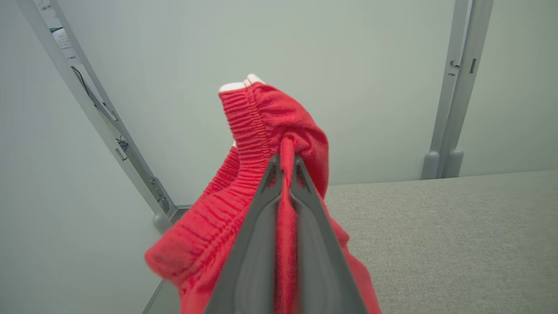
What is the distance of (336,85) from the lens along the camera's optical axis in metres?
0.571

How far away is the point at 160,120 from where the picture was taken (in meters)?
0.725

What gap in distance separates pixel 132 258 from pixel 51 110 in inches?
16.04

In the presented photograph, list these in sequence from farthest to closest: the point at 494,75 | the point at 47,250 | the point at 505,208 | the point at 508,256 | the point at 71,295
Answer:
the point at 494,75 → the point at 71,295 → the point at 47,250 → the point at 505,208 → the point at 508,256

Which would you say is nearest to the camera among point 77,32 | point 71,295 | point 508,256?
point 508,256

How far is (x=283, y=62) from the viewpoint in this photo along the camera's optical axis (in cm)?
56.3

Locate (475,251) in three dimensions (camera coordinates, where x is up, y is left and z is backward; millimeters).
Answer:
(-130, -250, -255)

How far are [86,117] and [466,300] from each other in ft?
2.384

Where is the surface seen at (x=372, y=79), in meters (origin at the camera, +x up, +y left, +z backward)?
(0.181, -0.245, -0.549)

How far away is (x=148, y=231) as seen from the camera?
611mm

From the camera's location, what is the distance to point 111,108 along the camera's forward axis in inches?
27.76

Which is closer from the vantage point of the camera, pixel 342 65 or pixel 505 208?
pixel 505 208

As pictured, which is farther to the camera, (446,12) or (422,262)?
(446,12)

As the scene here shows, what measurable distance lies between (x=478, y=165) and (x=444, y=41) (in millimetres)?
400

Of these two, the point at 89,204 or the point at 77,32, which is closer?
the point at 89,204

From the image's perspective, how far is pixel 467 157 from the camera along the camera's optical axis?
24.19 inches

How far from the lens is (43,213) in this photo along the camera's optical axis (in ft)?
1.260

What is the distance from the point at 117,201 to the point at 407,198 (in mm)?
654

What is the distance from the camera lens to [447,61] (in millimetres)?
498

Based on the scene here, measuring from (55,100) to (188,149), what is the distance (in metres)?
0.394

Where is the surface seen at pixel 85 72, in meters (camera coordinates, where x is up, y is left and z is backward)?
(0.234, 0.583, -0.622)

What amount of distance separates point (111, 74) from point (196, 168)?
40.8 cm

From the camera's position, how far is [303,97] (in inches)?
23.74
